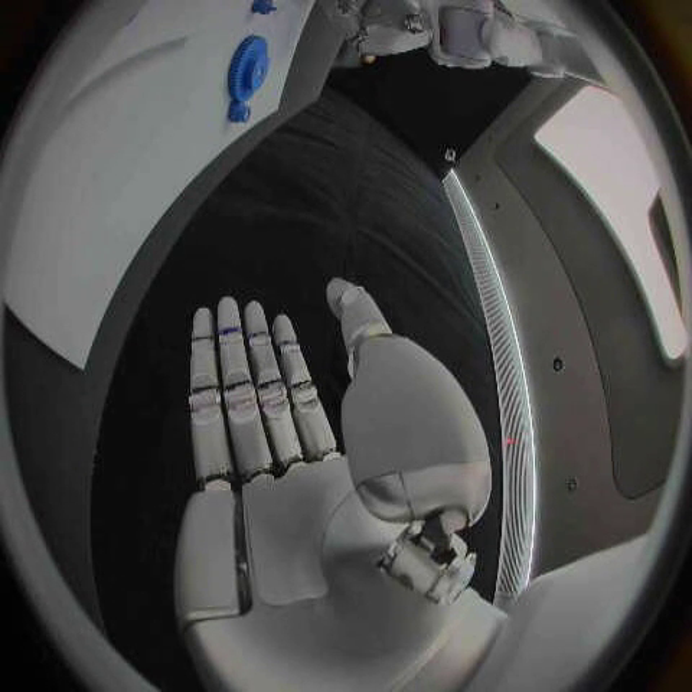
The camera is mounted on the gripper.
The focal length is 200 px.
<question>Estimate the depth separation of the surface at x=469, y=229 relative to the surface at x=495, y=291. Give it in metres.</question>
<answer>0.33 metres</answer>
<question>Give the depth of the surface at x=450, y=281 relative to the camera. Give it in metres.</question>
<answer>1.34 metres</answer>
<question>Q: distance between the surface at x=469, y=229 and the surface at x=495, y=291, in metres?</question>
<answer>0.75 metres</answer>
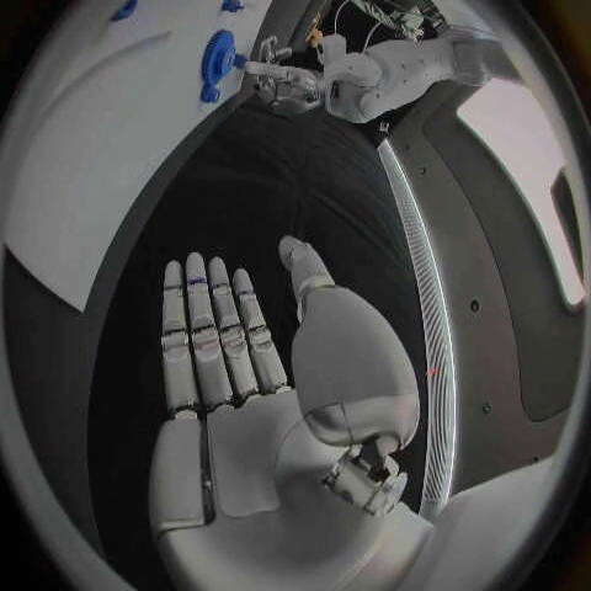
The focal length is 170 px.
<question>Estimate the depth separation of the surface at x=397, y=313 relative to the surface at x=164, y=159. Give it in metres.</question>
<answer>0.99 metres</answer>
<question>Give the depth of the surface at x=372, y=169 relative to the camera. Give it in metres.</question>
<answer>1.72 metres</answer>
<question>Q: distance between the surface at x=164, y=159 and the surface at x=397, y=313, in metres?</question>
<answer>1.40 metres</answer>
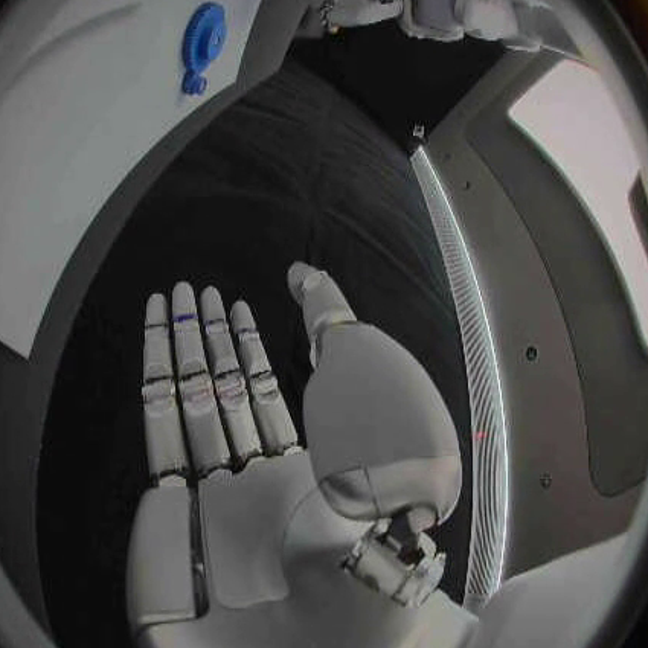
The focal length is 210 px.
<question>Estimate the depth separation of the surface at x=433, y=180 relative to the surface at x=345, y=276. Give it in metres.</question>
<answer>1.34 metres</answer>
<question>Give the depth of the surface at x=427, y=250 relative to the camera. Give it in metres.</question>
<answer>1.64 metres</answer>
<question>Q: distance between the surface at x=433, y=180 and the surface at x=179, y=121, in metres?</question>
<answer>2.99 metres</answer>
